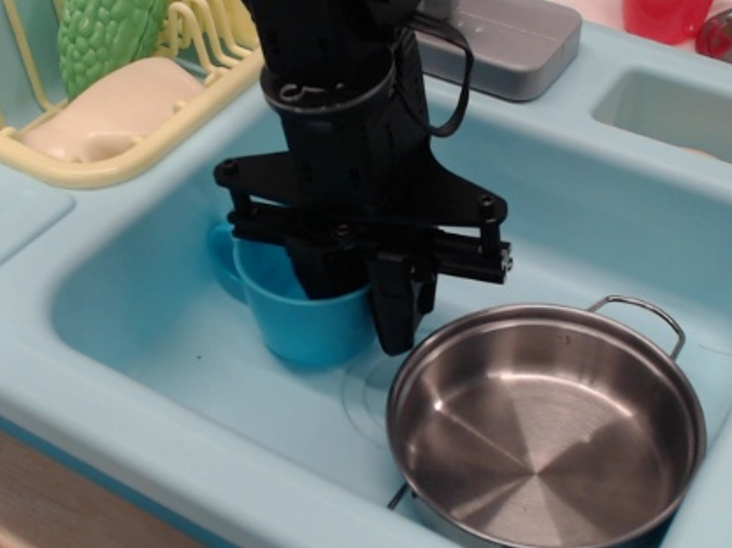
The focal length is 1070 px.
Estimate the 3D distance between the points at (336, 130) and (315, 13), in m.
0.039
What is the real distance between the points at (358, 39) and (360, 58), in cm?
0.6
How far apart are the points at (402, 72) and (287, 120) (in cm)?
4.0
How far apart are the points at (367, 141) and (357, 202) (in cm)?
2.4
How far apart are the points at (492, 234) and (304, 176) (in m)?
0.062
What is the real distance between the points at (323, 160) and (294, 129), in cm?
1.3
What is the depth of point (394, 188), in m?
0.342
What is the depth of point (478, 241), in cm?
33.9
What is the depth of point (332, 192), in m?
0.335
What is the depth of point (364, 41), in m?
0.303
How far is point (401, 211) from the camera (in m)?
0.334
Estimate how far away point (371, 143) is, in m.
0.320
